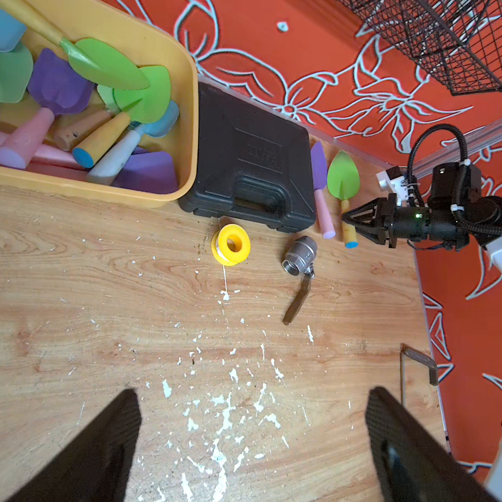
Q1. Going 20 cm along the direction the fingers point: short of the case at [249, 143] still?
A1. yes

